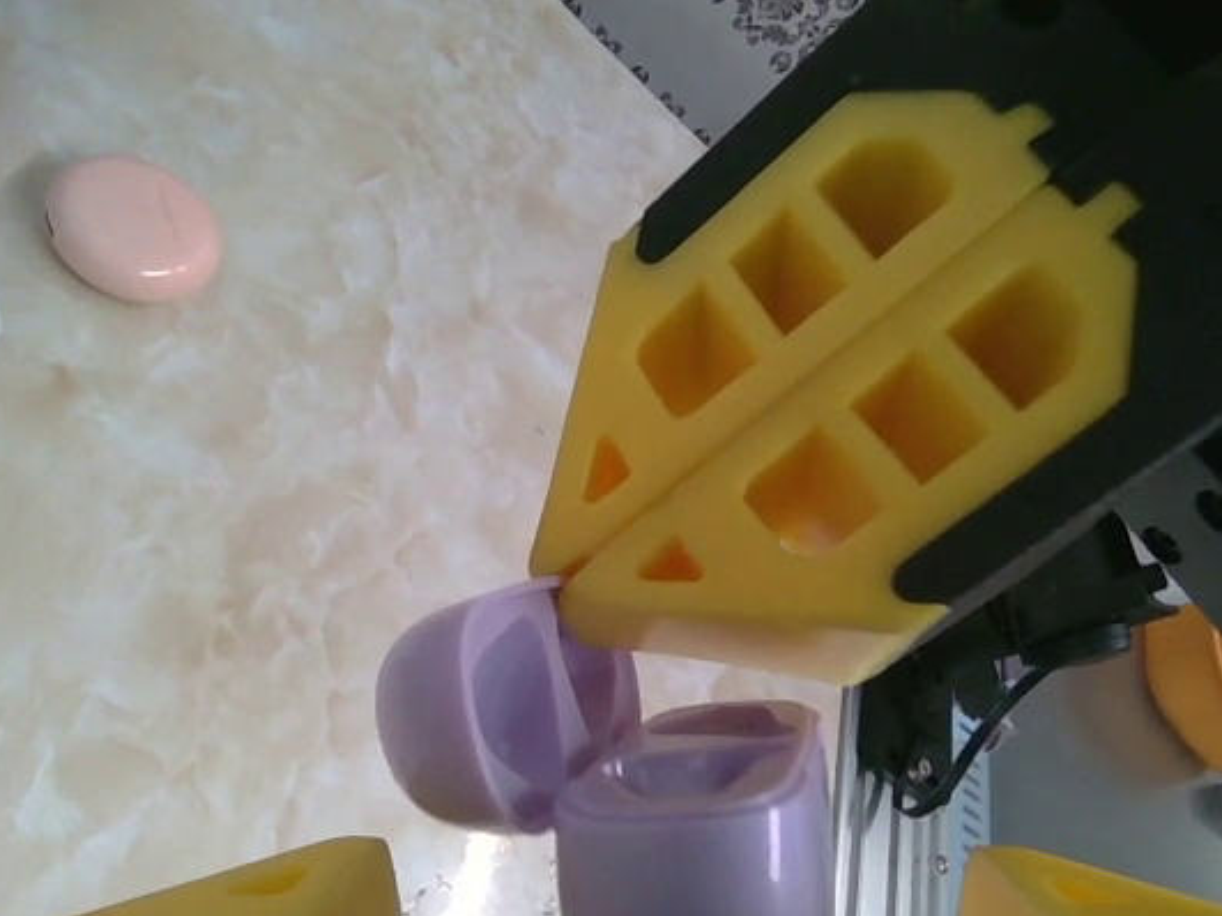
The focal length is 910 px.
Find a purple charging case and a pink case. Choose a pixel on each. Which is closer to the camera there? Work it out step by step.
Purple charging case: at (691, 907), depth ~ 6.2 cm
Pink case: at (132, 226), depth ~ 28.1 cm
Compare the depths: 6.2 < 28.1
Closer: purple charging case
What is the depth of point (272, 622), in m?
0.289
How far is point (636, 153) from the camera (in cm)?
52.0
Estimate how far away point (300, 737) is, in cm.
28.3
